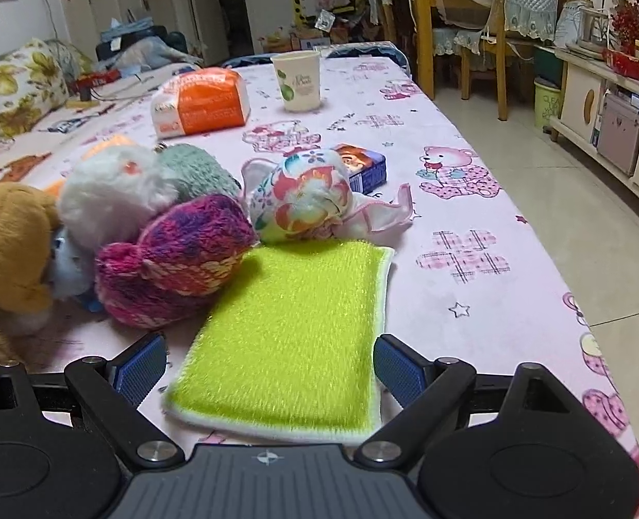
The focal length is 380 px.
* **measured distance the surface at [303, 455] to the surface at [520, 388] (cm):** 5
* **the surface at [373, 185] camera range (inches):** 11
